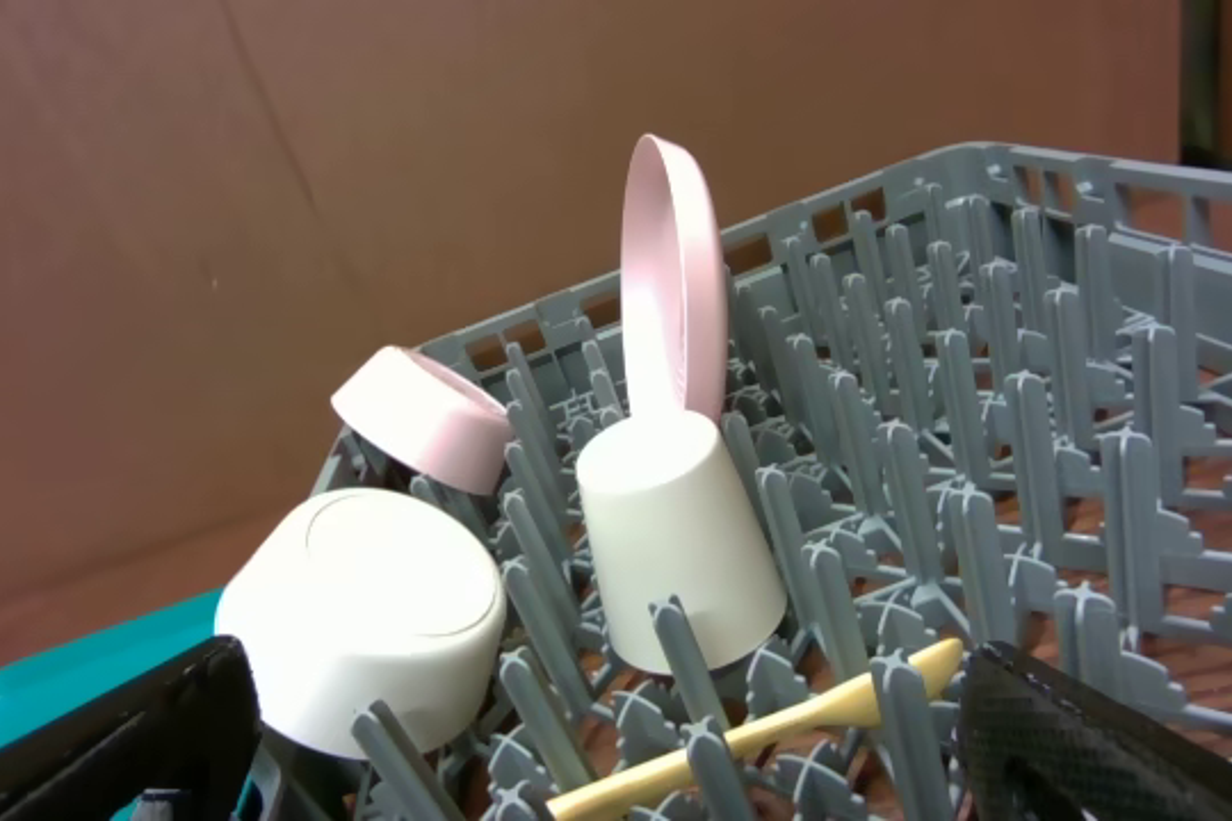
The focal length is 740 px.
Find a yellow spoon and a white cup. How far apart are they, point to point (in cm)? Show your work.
Yellow spoon: at (843, 708), depth ≈ 24.7 cm
White cup: at (681, 546), depth ≈ 27.0 cm
Difference in the image plane ≈ 7.3 cm
Depth difference = 27.0 − 24.7 = 2.3 cm
Straight-line distance = √(difference in the image plane² + depth difference²) = √(7.3² + 2.3²) = 7.7 cm
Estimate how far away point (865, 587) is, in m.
0.336
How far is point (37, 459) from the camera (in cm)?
63.2
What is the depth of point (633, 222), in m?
0.453
